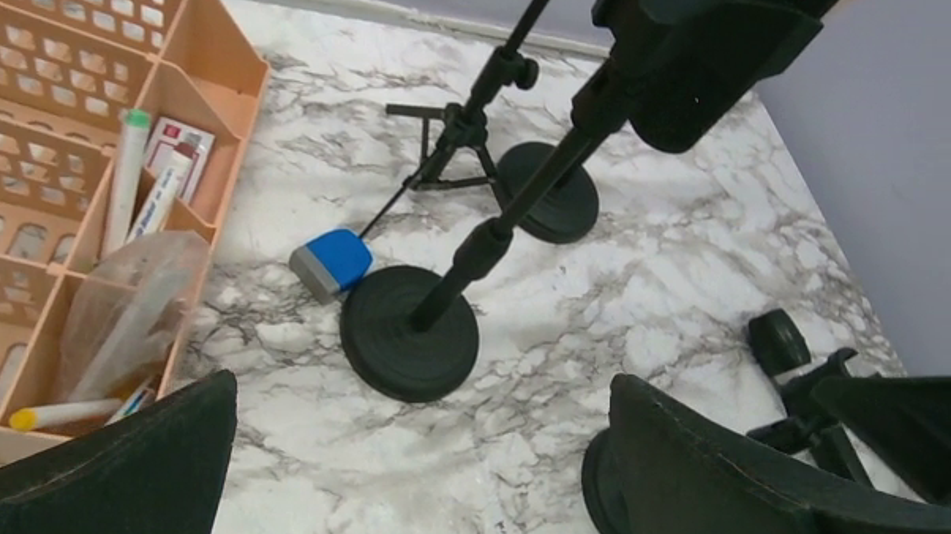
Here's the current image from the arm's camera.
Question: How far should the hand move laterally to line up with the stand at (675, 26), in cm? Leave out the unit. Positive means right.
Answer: 8.6

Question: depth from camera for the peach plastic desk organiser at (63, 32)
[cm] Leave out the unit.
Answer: 37.6

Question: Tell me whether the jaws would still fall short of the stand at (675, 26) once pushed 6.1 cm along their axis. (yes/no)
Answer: yes

